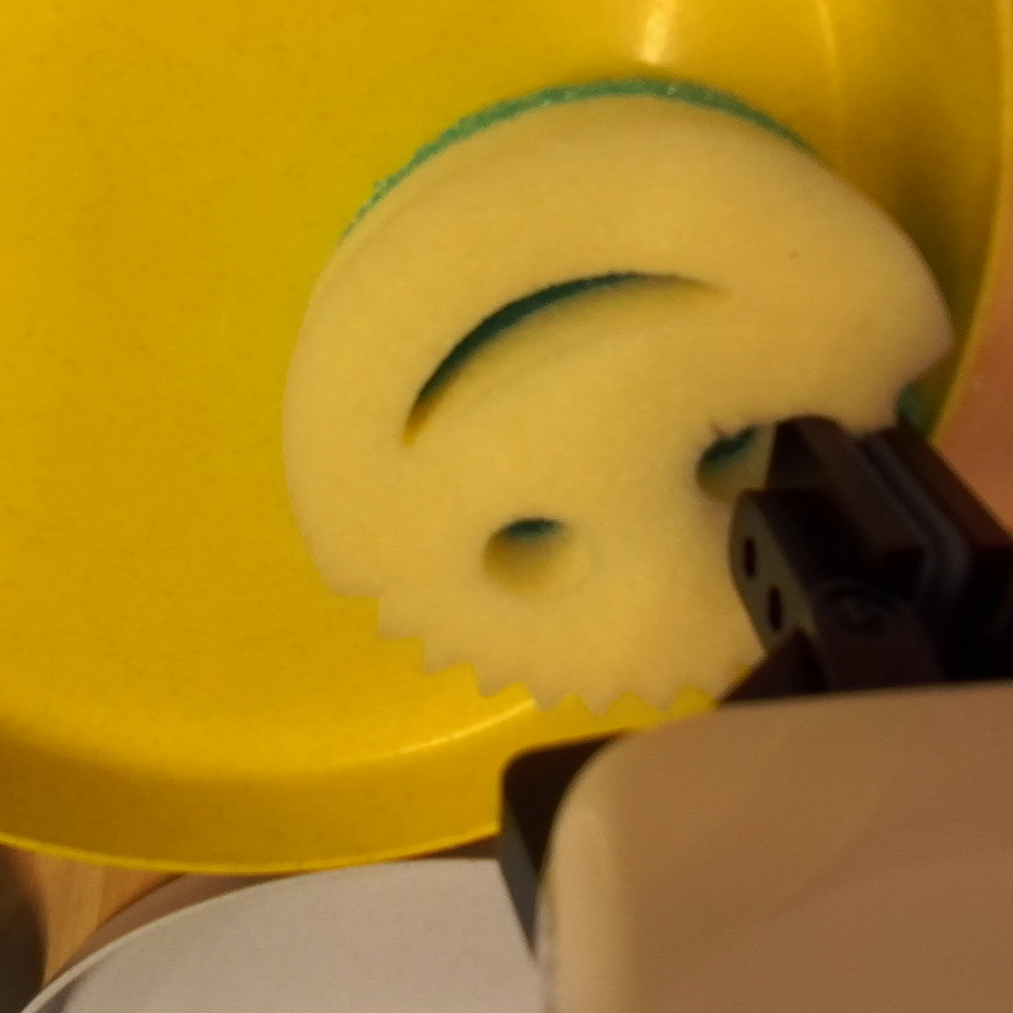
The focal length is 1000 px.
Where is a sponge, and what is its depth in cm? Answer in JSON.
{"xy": [566, 423], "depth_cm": 14.8}
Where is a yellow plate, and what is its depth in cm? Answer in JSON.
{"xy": [15, 415], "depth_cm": 18.5}
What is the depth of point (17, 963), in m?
0.27
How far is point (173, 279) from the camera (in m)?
0.17
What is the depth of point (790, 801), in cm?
7.1
